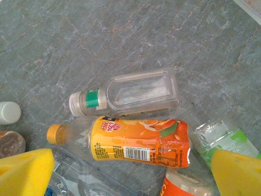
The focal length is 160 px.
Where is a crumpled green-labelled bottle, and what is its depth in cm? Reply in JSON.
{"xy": [220, 136], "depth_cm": 18.6}
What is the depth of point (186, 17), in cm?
29.3
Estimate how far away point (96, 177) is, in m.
0.22
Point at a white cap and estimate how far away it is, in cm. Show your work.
Location: (8, 112)
Endpoints: (10, 101), (10, 123)
Size in the image = 123 - 101 = 22 px
Physical size ~ 3.9 cm
Distance from the camera = focal length * physical size / size in the image = 160 * 3.9 / 22 = 28.4 cm
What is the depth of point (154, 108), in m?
0.22
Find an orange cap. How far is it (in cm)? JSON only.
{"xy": [56, 134], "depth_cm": 23.5}
